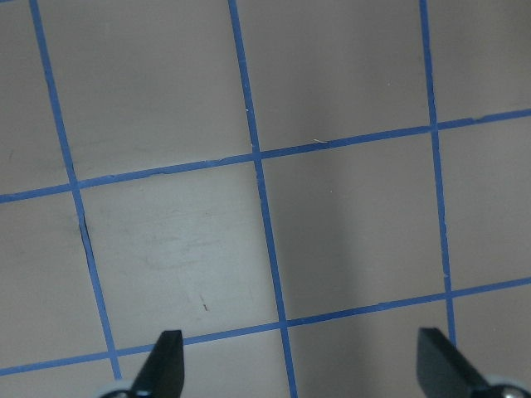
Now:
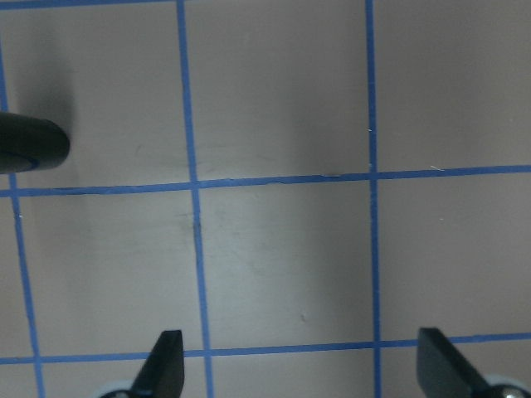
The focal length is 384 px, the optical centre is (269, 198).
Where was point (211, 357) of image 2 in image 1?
[118, 358]
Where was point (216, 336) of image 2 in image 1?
[120, 336]
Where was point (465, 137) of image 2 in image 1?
[344, 107]
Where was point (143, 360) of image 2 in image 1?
[48, 369]
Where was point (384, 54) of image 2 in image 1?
[250, 31]
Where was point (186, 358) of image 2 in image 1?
[94, 361]
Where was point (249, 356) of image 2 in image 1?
hidden
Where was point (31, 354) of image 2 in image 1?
out of view
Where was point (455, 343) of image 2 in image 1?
[363, 313]
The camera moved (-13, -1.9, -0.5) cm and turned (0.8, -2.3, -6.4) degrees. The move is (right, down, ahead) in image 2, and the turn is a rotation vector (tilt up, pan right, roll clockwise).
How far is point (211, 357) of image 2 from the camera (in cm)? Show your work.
Match in image 1: (118, 358)
Lens distortion: small
Without the rotation = (118, 358) rotated by (-0.8, 2.3, 6.4) degrees = (118, 345)
Disparity in x = 118 - 211 = -93 px
Pixels from centre = 118 - 269 = -151 px
Depth = (focal length * move right - pixels from centre * move ahead) / disparity = (384 * (-13) - (-151) * (-0.5)) / (-93) = (-4992 - 75.5) / (-93) = -5067.5 / (-93) = 54.5 cm
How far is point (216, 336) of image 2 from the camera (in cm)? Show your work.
Match in image 1: (120, 336)
Lens distortion: small
Without the rotation = (120, 336) rotated by (-0.8, 2.3, 6.4) degrees = (122, 323)
Disparity in x = 122 - 216 = -94 px
Pixels from centre = 122 - 269 = -147 px
Depth = (focal length * move right - pixels from centre * move ahead) / disparity = (384 * (-13) - (-147) * (-0.5)) / (-94) = (-4992 - 73.5) / (-94) = -5065.5 / (-94) = 53.9 cm
